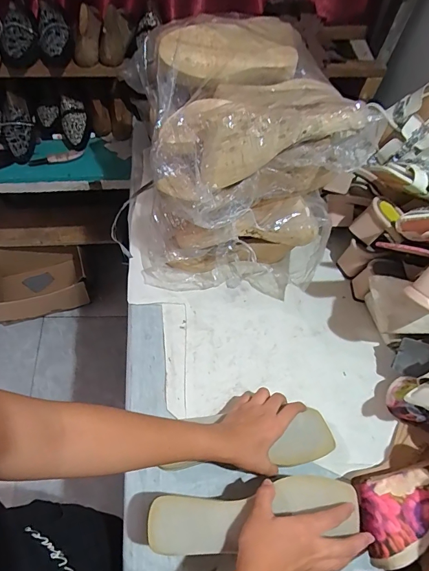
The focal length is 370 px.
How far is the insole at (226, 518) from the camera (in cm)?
42.2
